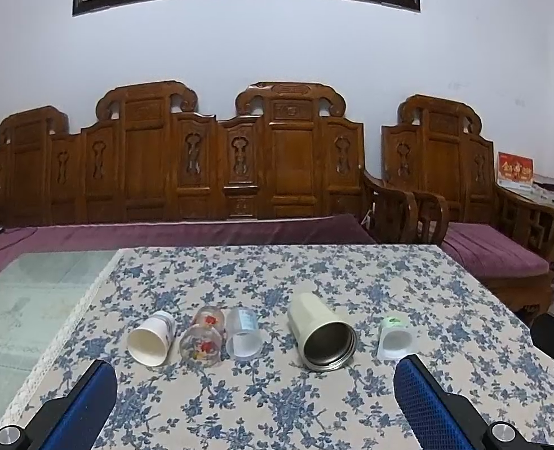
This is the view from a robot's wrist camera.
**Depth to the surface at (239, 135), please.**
Somewhere near 1.60 metres.

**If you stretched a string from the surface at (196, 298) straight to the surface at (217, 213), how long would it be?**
roughly 0.93 metres

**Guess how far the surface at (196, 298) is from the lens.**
The depth is 0.72 metres.

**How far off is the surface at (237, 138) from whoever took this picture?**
It's 1.60 metres away.

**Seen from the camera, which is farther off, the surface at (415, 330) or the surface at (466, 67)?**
the surface at (466, 67)

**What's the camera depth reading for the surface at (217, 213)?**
1.62 metres.

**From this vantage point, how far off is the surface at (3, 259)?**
The surface at (3, 259) sits about 1.12 metres away.

